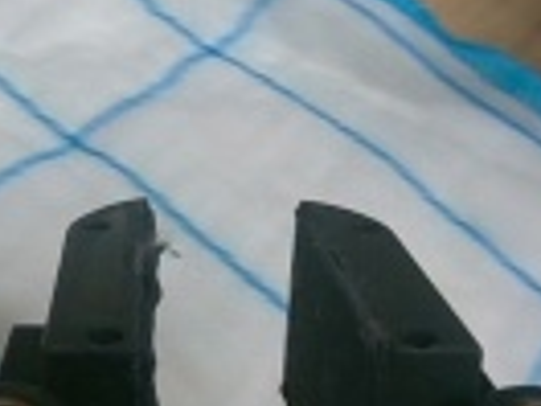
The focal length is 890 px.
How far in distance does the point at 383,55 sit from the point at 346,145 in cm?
3.0

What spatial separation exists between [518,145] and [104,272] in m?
0.146

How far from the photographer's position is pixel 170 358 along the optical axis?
0.147 metres

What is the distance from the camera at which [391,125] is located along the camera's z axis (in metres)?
0.205

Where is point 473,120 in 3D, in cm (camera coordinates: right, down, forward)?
(4.4, -1.8, 21.0)

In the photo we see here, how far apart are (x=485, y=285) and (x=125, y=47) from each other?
91 mm

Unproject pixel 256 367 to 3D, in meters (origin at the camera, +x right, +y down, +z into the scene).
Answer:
(-0.003, 0.028, 0.150)

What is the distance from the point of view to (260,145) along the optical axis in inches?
7.15

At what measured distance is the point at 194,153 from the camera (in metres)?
0.176

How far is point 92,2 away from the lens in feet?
0.652

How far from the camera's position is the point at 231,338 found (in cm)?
15.3

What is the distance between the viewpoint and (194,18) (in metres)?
0.206

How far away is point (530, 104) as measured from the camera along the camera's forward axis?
213mm

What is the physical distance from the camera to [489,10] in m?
0.251

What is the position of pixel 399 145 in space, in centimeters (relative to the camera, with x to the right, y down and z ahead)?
(2.7, -1.2, 20.1)

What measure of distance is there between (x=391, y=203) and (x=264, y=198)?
2.9 cm
